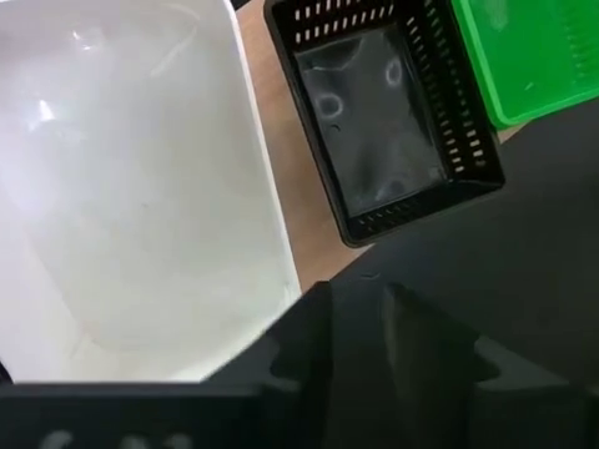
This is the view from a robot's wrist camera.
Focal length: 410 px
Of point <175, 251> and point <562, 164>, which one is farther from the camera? point <562, 164>
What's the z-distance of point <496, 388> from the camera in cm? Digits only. 5.1
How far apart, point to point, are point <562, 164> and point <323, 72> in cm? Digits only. 23.1
